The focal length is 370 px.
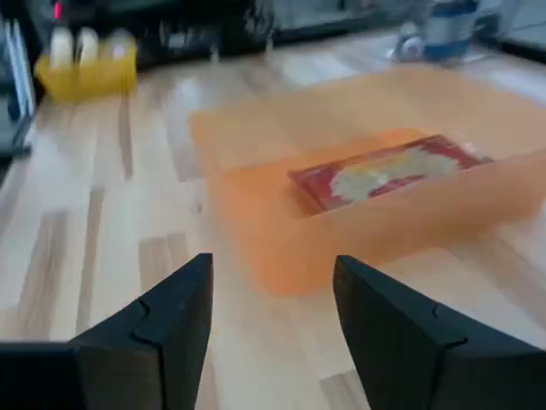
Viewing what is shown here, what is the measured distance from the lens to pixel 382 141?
1.335 ft

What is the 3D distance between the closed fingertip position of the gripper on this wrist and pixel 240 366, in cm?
12.2

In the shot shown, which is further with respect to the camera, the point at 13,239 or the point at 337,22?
the point at 337,22

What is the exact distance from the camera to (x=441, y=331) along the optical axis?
6.4 centimetres

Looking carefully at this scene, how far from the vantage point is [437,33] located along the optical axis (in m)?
0.581

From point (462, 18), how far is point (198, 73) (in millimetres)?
417

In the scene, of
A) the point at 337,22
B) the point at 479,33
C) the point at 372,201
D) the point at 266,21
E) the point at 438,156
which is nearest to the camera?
the point at 372,201

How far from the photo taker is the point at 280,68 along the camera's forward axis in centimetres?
62.5

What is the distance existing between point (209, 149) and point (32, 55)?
17.72 inches

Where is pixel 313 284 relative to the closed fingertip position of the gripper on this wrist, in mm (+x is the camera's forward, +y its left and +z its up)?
(142, -26, -34)

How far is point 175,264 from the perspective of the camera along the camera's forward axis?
0.271 meters

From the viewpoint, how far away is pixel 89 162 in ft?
1.322

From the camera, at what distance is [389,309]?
0.247 feet

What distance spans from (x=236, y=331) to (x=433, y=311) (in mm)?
172

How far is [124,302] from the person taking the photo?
244 mm

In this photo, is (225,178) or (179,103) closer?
(225,178)

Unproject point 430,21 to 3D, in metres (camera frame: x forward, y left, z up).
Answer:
(0.576, -0.236, 0.277)

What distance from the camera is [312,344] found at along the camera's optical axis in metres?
0.217

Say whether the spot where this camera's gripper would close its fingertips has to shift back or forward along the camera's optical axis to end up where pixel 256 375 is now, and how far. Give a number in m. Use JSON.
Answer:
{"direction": "forward", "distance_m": 0.093}

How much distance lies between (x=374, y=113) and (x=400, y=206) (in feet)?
0.702

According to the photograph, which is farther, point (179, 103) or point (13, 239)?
point (179, 103)

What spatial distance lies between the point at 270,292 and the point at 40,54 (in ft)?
1.981

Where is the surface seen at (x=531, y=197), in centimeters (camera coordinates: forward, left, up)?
(28.4, -18.7, 0.5)

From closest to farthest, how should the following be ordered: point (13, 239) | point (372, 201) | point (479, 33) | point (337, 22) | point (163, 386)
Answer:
1. point (163, 386)
2. point (372, 201)
3. point (13, 239)
4. point (479, 33)
5. point (337, 22)

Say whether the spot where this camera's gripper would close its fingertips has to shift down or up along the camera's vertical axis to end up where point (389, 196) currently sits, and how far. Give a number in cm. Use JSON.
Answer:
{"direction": "up", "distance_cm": 2.4}

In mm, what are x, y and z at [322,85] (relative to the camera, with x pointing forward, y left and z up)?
(374, -49, 119)

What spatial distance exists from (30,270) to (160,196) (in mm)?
126
